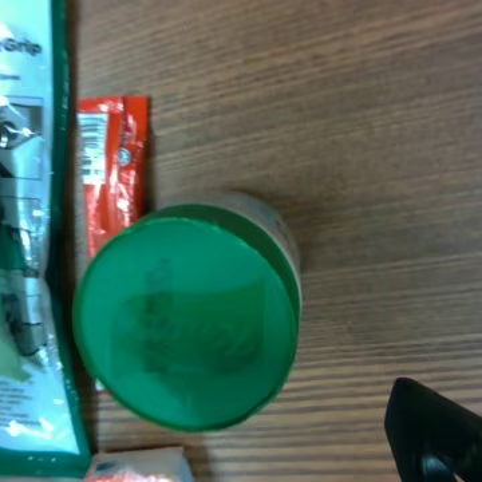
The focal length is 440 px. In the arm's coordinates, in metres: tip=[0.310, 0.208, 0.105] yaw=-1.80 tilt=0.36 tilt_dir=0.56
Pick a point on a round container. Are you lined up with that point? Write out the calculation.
Round container: at (189, 295)
Going straight down, the gripper lands at: (203, 347)
Error right in the image ~ -0.003 m
Error up in the image ~ 0.015 m
Image right, in the arm's axes = (cos(yaw), sin(yaw)) = (cos(-1.80), sin(-1.80)) = (-0.227, -0.974)
Image up, in the arm's axes = (-sin(yaw), cos(yaw)) = (0.974, -0.227)
Move = error right * image right + error up * image up = -0.003 * (-0.227, -0.974) + 0.015 * (0.974, -0.227) = (0.015, 0.000) m
Goal = tip + move = (0.310, 0.208) + (0.015, 0.000) = (0.325, 0.208) m
Length of the move = sqrt(0.015**2 + 0.000**2) = 0.015 m
Lined up (within 0.02 m)? 0.015 < 0.02, so yes
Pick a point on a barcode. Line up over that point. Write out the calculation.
Barcode: at (91, 121)
Going straight down, the gripper lands at: (203, 347)
Error right in the image ~ -0.069 m
Error up in the image ~ 0.069 m
Image right, in the arm's axes = (cos(yaw), sin(yaw)) = (cos(-1.80), sin(-1.80)) = (-0.227, -0.974)
Image up, in the arm's axes = (-sin(yaw), cos(yaw)) = (0.974, -0.227)
Move = error right * image right + error up * image up = -0.069 * (-0.227, -0.974) + 0.069 * (0.974, -0.227) = (0.083, 0.052) m
Goal = tip + move = (0.310, 0.208) + (0.083, 0.052) = (0.393, 0.260) m
Length of the move = sqrt(0.083**2 + 0.052**2) = 0.098 m
Lined up before moving (within 0.02 m)? 0.098 >= 0.02, so no
